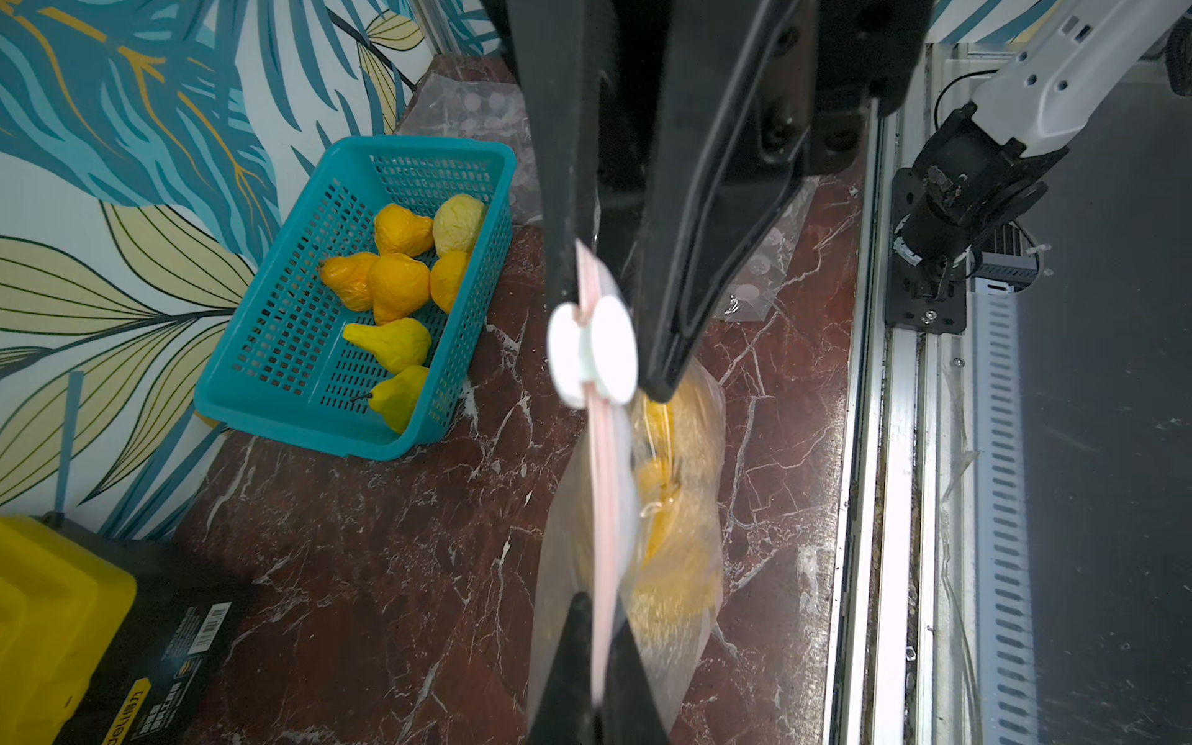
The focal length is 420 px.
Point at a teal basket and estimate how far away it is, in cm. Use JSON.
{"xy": [287, 379], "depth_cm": 49.8}
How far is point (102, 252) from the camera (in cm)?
41.5
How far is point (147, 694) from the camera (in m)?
0.363
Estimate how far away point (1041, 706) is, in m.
0.320
